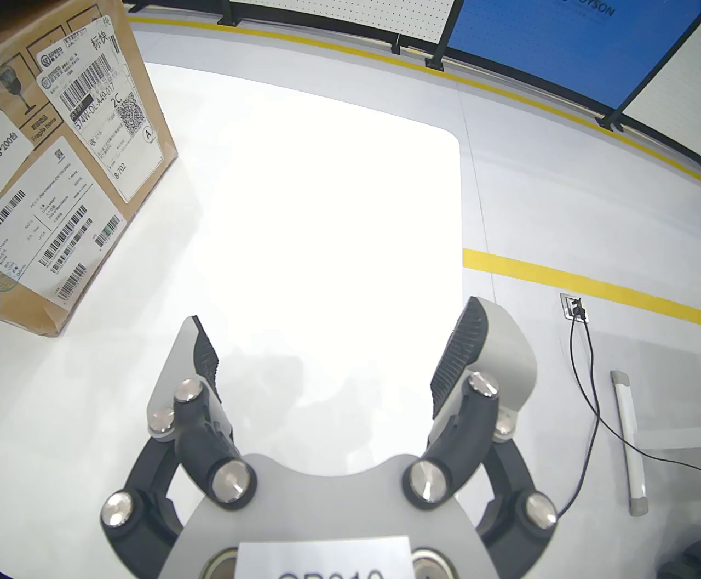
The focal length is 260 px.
- the spot at (176, 251) depth from viewpoint: 25 centimetres
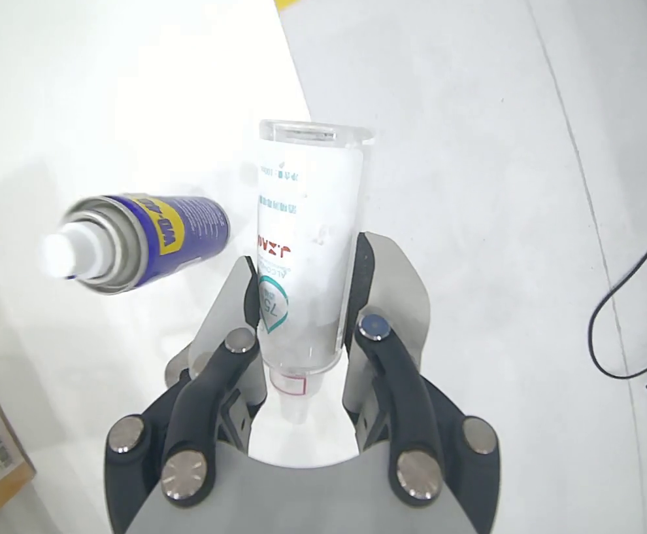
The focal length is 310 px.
- the spot at (157, 108) depth from viewpoint: 20 centimetres
